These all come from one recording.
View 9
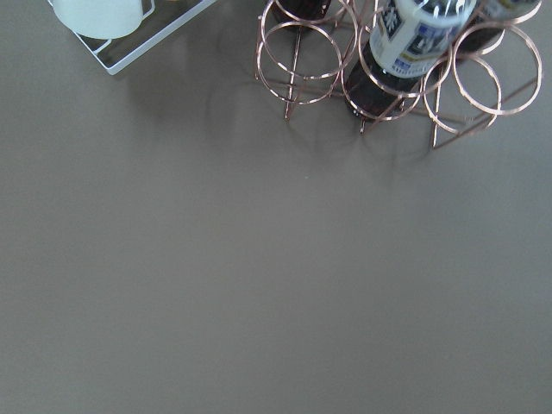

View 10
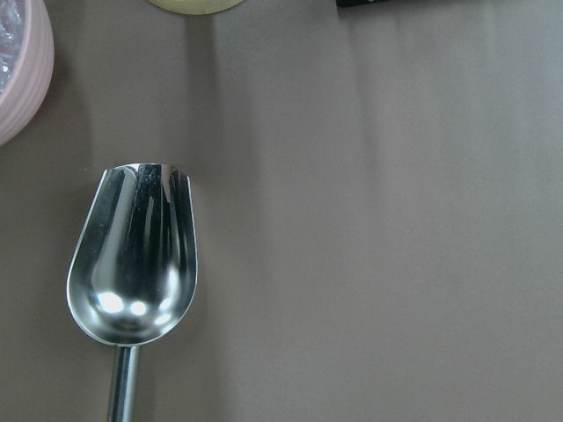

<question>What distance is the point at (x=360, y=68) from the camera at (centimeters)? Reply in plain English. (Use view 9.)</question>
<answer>It's 40.1 centimetres away.</answer>
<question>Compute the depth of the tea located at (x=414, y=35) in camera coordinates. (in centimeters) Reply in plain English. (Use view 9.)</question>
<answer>The tea located at (x=414, y=35) sits about 31.0 centimetres away.</answer>
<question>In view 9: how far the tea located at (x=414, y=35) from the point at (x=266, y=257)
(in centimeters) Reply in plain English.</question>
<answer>Best guess: 25.2 centimetres.</answer>
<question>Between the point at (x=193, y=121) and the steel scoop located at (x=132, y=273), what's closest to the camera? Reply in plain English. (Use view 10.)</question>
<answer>The closer one is the steel scoop located at (x=132, y=273).</answer>
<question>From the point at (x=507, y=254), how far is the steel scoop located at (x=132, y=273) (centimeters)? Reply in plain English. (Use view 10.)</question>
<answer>It comes to 32.0 centimetres.</answer>
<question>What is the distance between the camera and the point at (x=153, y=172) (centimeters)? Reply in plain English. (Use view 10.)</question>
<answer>Depth: 34.2 centimetres.</answer>
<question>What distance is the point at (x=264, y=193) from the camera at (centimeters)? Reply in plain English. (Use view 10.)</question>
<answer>35.9 centimetres from the camera.</answer>
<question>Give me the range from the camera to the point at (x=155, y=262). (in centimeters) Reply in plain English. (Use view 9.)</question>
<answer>It's 42.8 centimetres away.</answer>
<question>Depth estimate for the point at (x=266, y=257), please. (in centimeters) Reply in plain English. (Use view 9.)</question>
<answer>I'd say 43.4 centimetres.</answer>
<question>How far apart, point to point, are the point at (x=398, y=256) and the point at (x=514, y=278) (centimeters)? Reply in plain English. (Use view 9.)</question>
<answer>Approximately 13.1 centimetres.</answer>
